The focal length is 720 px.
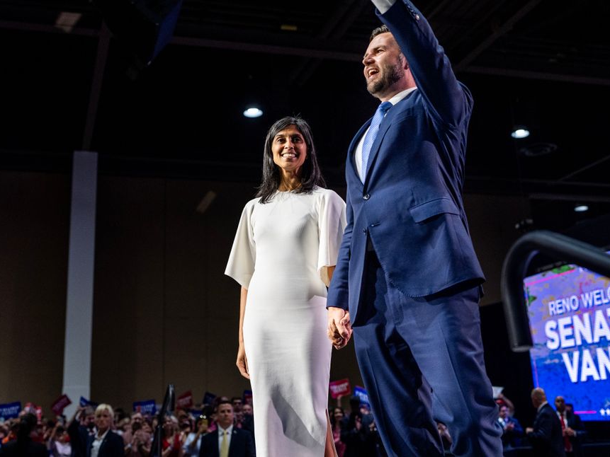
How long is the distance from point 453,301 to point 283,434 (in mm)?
838

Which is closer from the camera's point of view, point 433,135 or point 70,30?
point 433,135

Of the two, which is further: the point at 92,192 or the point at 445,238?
the point at 92,192

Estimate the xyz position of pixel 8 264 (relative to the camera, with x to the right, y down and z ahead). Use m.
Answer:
(-5.01, 0.62, 12.33)

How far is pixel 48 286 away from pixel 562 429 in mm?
8552

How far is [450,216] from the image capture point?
1592mm

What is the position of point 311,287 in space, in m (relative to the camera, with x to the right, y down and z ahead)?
(0.02, 0.18, 2.24)

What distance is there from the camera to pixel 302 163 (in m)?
2.51

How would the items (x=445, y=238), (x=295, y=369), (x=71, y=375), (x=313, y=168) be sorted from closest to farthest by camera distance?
1. (x=445, y=238)
2. (x=295, y=369)
3. (x=313, y=168)
4. (x=71, y=375)

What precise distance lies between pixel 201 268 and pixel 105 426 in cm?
621

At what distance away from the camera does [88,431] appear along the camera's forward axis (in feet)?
26.6

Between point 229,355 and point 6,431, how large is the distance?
4929 mm

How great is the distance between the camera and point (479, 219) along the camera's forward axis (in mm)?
14620

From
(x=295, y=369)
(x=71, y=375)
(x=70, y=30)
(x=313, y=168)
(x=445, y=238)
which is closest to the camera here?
(x=445, y=238)

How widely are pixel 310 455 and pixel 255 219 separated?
80 centimetres

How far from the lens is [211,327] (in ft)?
42.6

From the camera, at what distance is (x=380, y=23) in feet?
28.5

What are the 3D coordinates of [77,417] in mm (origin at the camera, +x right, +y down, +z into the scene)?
(-2731, 2268, 8726)

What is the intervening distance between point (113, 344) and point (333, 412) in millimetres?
4472

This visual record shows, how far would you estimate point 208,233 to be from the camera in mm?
13366

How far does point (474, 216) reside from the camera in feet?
47.9

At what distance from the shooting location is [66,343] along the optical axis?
11.7 metres

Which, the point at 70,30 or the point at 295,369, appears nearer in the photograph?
the point at 295,369
